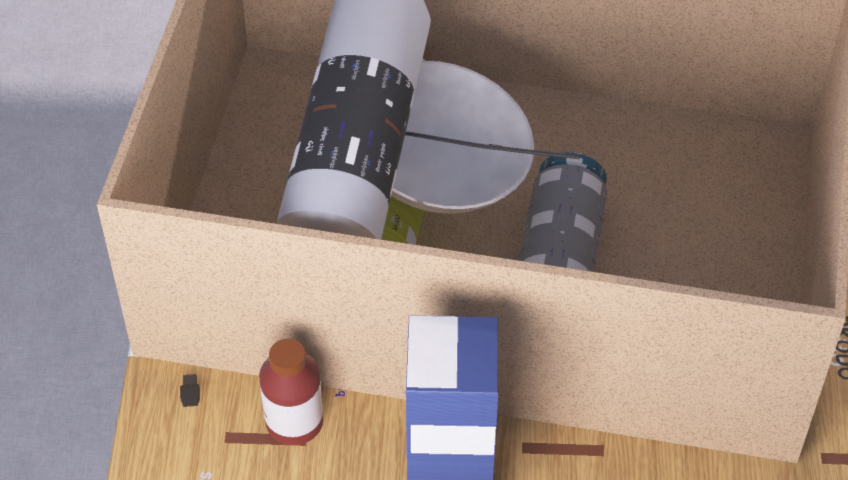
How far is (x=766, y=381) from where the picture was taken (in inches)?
56.54

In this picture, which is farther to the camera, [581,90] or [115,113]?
[115,113]

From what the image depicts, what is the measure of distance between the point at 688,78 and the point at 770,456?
1.347 ft

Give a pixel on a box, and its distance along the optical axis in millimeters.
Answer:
(451, 397), 1338 millimeters

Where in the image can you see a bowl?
(457, 167)

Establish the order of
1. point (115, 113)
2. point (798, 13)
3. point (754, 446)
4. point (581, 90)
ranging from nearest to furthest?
point (754, 446), point (798, 13), point (581, 90), point (115, 113)

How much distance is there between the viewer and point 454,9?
5.654 ft

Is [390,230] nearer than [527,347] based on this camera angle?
No

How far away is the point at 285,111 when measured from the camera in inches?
69.60

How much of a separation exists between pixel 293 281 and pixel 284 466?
178 millimetres

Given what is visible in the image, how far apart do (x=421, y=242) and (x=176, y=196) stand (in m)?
0.235

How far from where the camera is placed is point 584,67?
1.753 meters

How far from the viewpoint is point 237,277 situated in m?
1.462

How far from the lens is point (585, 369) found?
4.830ft

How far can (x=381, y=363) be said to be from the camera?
60.03 inches

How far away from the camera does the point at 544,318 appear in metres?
1.425

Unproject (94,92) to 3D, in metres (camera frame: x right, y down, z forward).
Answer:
(-0.557, -0.249, 2.963)

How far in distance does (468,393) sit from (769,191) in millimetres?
507

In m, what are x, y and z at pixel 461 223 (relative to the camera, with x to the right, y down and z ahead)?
(0.036, -0.016, 1.681)
